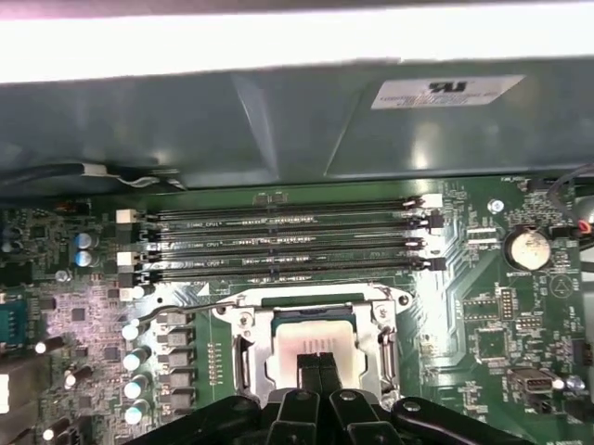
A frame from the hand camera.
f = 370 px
> Not the pixel distance, the real one: how far is the spot at pixel column 147, row 335 from the spot at pixel column 420, row 313, in mm?
~142 millimetres
> what depth is the spot at pixel column 420, row 313 at
In mm, please.
~191 millimetres
> Which lies at the greater depth: the spot at pixel column 437, row 430 or the spot at pixel column 479, row 327?
the spot at pixel column 479, row 327
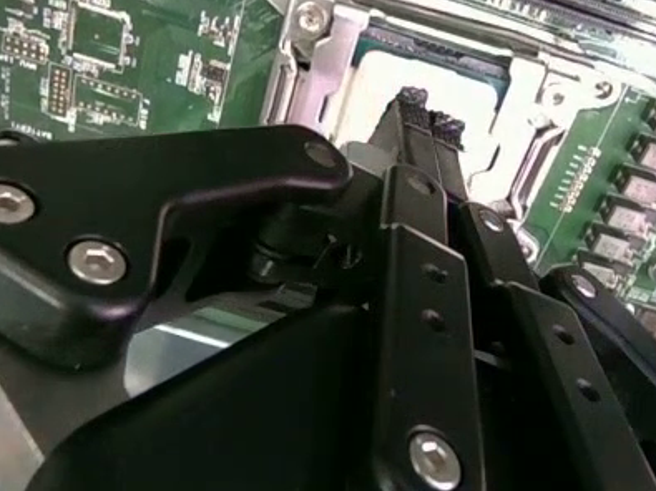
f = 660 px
> Not the pixel distance, the real one: how far is the spot at pixel column 58, row 113 from the spot at pixel column 379, row 279, in mm?
~148 millimetres
> what depth is the spot at pixel column 251, row 388 at
In mm, please.
~73 millimetres
> Which lies at the greater depth: the spot at pixel column 58, row 113 or the spot at pixel column 379, row 279?
the spot at pixel column 58, row 113
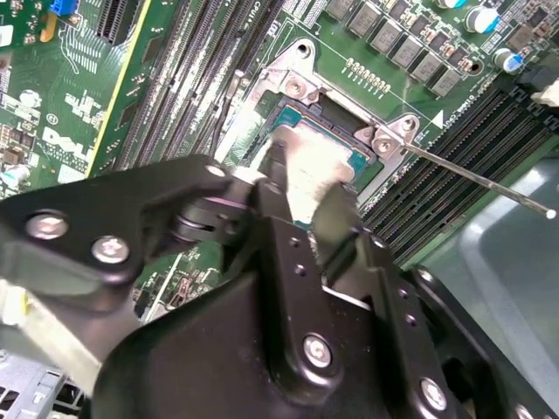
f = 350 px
> Not the pixel distance, the real one: how far is the spot at pixel column 123, row 72 from the spot at pixel column 71, row 55, in mm?
~50 millimetres
> what depth is the spot at pixel column 521, row 405 at
In mm, please.
~78 millimetres
> Which lies at the greater depth: the spot at pixel column 123, row 72 or the spot at pixel column 285, row 113?
the spot at pixel column 285, row 113
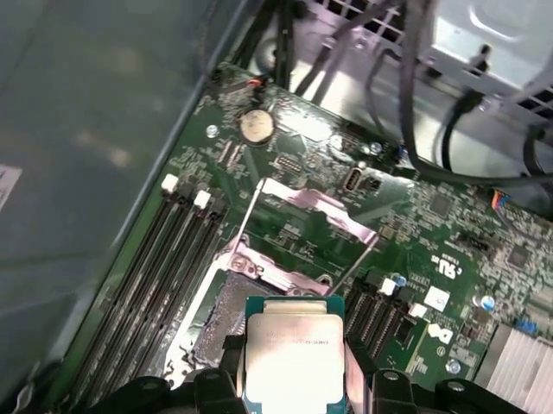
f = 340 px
> Not the pixel distance, the real one: how far is the spot at pixel column 535, row 116 from the spot at pixel column 289, row 98, in mm?
~163 millimetres
> what depth is the spot at pixel column 215, row 16 at
In mm, please.
~184 millimetres
> Which lies at the greater depth: the spot at pixel column 469, row 83 or the spot at pixel column 528, row 171?
the spot at pixel column 528, row 171
